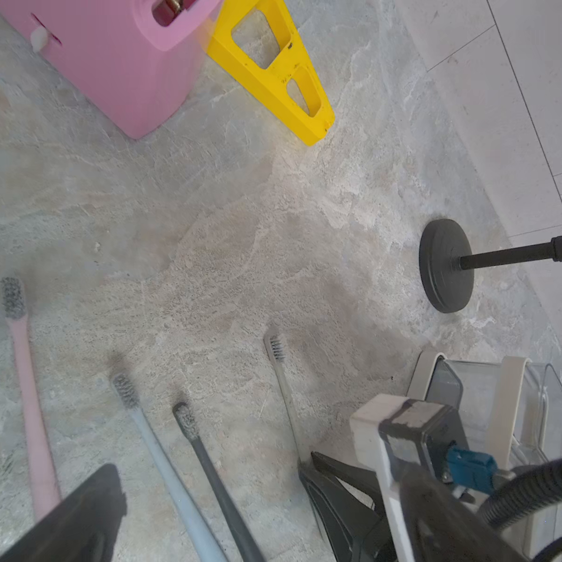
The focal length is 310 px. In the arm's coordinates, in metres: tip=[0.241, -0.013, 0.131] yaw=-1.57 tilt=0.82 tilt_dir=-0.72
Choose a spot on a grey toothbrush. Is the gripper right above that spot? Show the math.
Grey toothbrush: pixel (183, 416)
Where the gripper would land: (148, 403)
Error right in the image ≈ 0.021 m
Error up in the image ≈ -0.010 m
Image right, in the arm's axes = (cos(yaw), sin(yaw)) = (cos(-1.57), sin(-1.57)) = (0.001, -1.000)
Image up, in the arm's axes = (-sin(yaw), cos(yaw)) = (1.000, 0.001)
Move = error right × image right + error up × image up = 0.021 × (0.001, -1.000) + (-0.010) × (1.000, 0.001) = (-0.010, -0.021) m
Target = tip + move = (0.241, -0.013) + (-0.010, -0.021) = (0.231, -0.034) m
Length of the move = √((-0.010)² + (-0.021)²) = 0.023 m
Lined up (within 0.02 m)? 0.023 ≥ 0.02, so no
